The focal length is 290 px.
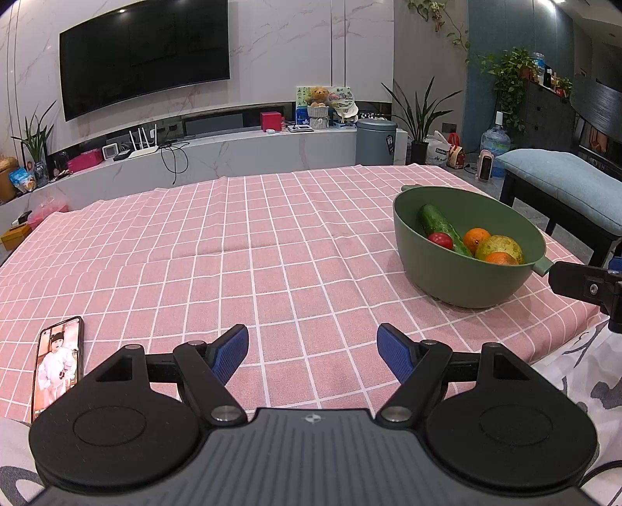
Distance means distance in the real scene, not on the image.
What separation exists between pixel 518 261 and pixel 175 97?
6.755 feet

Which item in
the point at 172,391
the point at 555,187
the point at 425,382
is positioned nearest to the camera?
the point at 425,382

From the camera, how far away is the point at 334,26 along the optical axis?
1.551 metres

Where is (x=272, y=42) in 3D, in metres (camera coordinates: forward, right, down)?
(1.535, -0.272, -1.457)

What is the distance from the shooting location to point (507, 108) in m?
1.993

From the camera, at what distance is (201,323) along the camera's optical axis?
288mm

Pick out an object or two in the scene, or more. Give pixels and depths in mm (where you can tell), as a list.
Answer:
- bowl [458, 280]: 256 mm
- phone [59, 366]

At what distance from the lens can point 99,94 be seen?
51.46 inches

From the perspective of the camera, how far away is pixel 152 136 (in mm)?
1622

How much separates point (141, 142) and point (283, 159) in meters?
1.002

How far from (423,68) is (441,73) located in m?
0.198

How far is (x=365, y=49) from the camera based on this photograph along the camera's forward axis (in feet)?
5.563

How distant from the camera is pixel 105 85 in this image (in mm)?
1292

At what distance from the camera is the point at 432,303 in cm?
30.9

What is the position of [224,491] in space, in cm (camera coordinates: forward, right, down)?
(3.8, -1.6, 4.1)

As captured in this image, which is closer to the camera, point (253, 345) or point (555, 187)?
point (253, 345)

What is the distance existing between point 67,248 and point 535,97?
338.1cm

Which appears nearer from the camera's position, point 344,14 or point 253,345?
point 253,345
